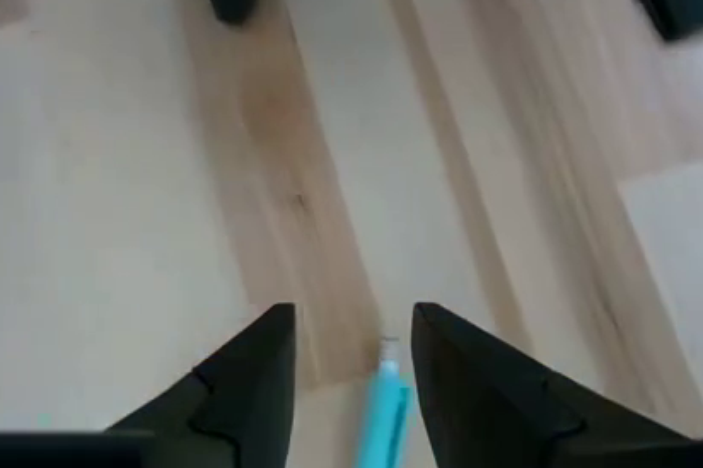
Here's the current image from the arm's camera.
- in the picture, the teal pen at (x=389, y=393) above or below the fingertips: Below.
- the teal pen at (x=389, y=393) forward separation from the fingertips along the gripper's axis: 4 cm.
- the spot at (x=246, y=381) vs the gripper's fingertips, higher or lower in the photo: Lower.
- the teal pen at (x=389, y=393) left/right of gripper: Right.
